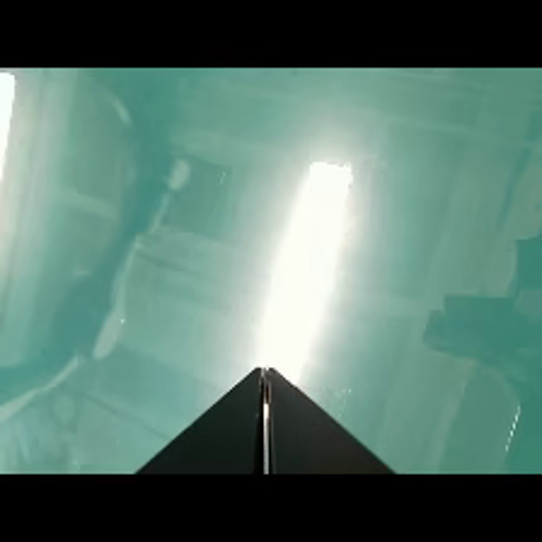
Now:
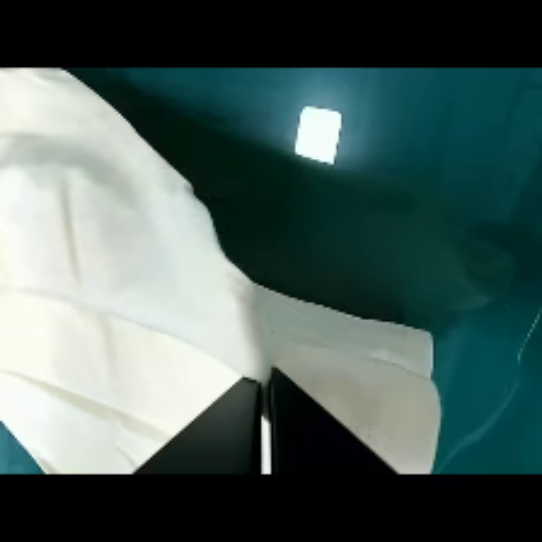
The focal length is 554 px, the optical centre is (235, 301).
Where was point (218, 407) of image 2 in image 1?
on the gripper
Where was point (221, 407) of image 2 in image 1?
on the gripper
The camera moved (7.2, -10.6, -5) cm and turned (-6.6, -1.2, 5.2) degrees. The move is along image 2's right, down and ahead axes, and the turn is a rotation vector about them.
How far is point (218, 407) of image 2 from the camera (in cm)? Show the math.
Match in image 1: it moves with the camera, so can't triangulate
Depth ≈ 13.6 cm
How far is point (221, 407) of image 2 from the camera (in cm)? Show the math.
Match in image 1: it moves with the camera, so can't triangulate
Depth ≈ 13.6 cm
